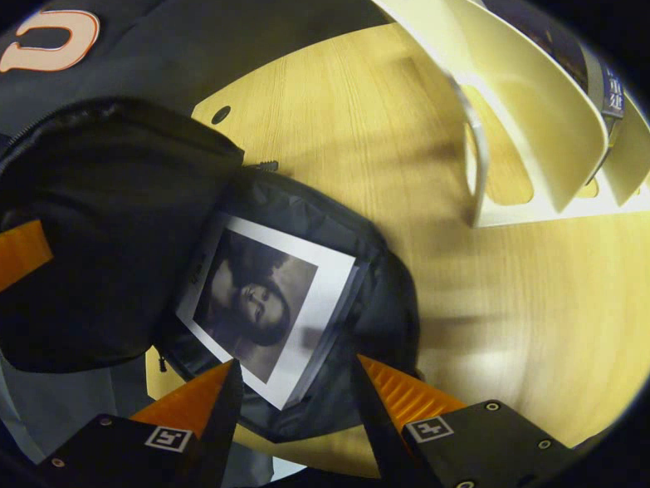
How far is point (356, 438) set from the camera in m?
0.188

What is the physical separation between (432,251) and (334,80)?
31.7cm

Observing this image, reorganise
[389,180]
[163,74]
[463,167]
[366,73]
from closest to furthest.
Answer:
1. [463,167]
2. [389,180]
3. [366,73]
4. [163,74]

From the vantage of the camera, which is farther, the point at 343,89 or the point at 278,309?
the point at 343,89

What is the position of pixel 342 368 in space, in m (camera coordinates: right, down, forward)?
(0.018, 0.116, 0.199)

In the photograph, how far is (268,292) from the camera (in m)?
0.233

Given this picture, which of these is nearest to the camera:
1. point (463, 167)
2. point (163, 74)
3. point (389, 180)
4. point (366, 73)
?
point (463, 167)

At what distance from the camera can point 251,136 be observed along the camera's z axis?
38.5cm

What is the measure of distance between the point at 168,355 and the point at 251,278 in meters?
0.211

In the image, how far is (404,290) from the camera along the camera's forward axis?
0.685ft

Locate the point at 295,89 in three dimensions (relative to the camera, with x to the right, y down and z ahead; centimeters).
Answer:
(-3.7, -28.9, 37.1)

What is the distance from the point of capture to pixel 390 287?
0.206m

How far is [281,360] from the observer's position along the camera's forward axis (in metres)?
0.213

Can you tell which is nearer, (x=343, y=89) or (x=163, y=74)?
(x=343, y=89)

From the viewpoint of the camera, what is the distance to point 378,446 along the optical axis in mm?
78

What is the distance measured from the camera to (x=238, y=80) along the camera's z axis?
49.0 centimetres

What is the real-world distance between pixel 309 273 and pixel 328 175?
5.30 inches

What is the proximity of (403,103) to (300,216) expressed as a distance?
198 mm

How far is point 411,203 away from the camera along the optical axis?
0.235m

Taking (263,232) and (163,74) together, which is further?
(163,74)

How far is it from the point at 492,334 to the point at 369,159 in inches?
8.72

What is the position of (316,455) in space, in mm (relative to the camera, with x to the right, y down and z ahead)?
(4, 249, 196)

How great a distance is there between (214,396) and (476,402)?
0.652ft
